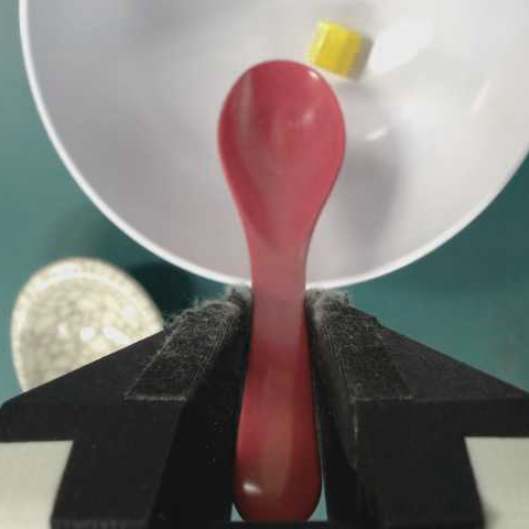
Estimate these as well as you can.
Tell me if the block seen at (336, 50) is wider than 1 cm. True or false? True.
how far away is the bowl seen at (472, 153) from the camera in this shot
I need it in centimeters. 22.0 cm.
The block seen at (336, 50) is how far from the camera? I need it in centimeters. 24.2 cm.
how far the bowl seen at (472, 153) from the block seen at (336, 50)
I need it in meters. 0.060 m.
